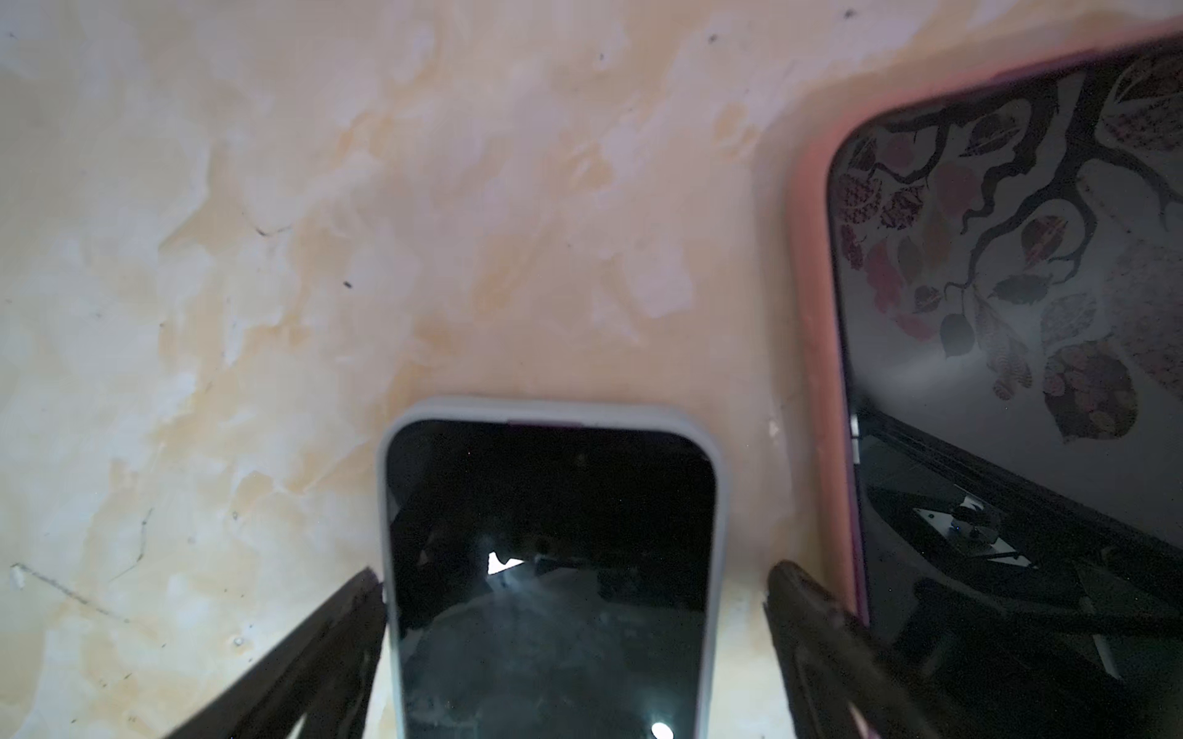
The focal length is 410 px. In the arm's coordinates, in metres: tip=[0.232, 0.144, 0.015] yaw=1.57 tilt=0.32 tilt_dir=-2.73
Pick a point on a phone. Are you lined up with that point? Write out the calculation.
Phone: pixel (552, 509)
Spot straight below the gripper: (569, 587)
Offset right in the image ≈ -0.003 m
Offset up in the image ≈ 0.019 m
Image right, in the arm's axes = (cos(yaw), sin(yaw)) = (cos(1.57), sin(1.57)) = (0.001, 1.000)
Image up, in the arm's axes = (-sin(yaw), cos(yaw)) = (-1.000, 0.001)
Move = offset right · image right + offset up · image up = -0.003 · (0.001, 1.000) + 0.019 · (-1.000, 0.001) = (-0.019, -0.003) m
Target = tip + move = (0.232, 0.144) + (-0.019, -0.003) = (0.213, 0.141) m
Length of the move = √((-0.019)² + (-0.003)²) = 0.019 m
Lined up (within 0.02 m)? 0.019 < 0.02, so yes
